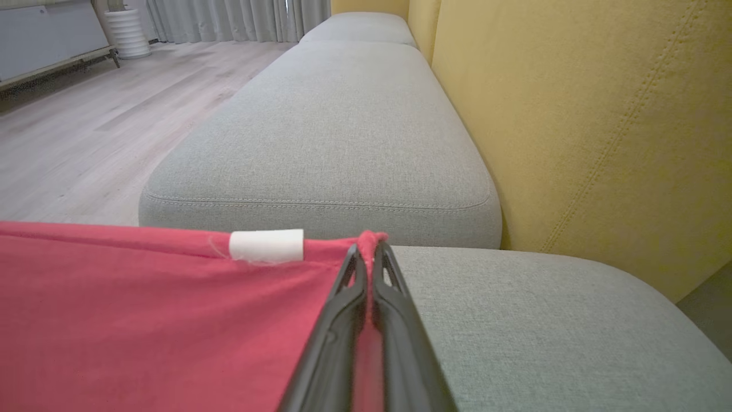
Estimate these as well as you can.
closer one (the spot at (382, 225), the spot at (329, 138)): The spot at (382, 225).
the spot at (471, 52)-the spot at (478, 206) closer to camera: The spot at (478, 206).
nearest to cam (the spot at (247, 301)|the spot at (525, 311)): The spot at (247, 301).
true distance the spot at (525, 311) to the spot at (247, 301): 20.7 cm.
the spot at (354, 49) camera depth: 96.8 cm.
the spot at (329, 138) distance from the spot at (478, 206): 25.1 cm.
